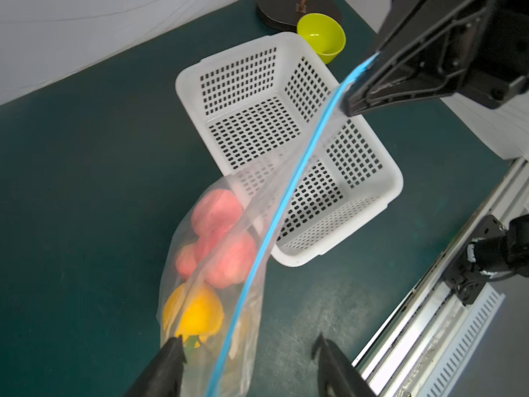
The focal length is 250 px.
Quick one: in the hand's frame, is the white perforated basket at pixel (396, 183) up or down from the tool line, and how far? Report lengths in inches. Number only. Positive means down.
2.0
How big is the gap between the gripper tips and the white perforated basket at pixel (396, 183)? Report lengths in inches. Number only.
15.7
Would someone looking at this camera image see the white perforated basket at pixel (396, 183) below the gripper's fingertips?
no
